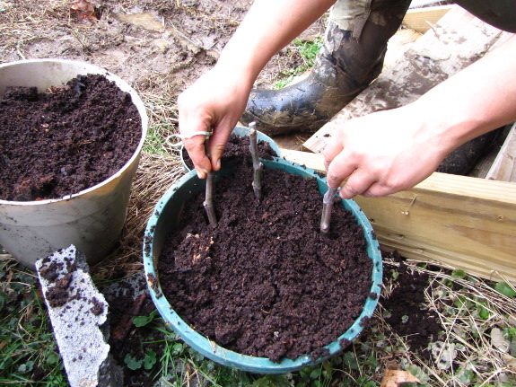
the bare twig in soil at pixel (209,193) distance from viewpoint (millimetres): 750
